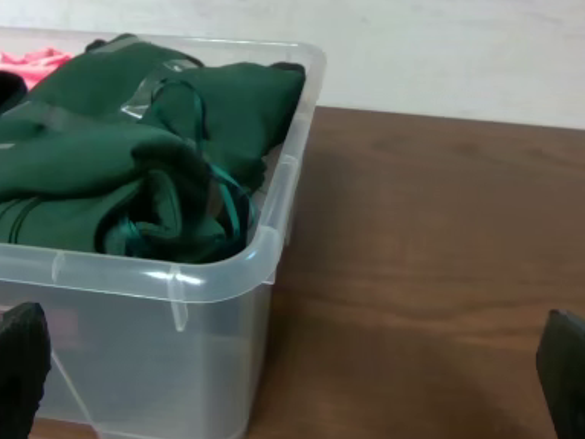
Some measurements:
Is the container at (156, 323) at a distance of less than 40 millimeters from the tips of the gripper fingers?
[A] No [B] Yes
A
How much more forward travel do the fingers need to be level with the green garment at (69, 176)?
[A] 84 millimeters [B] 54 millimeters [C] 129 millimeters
A
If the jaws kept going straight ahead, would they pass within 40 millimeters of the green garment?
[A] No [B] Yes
A
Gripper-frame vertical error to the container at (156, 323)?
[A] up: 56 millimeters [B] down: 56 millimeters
B
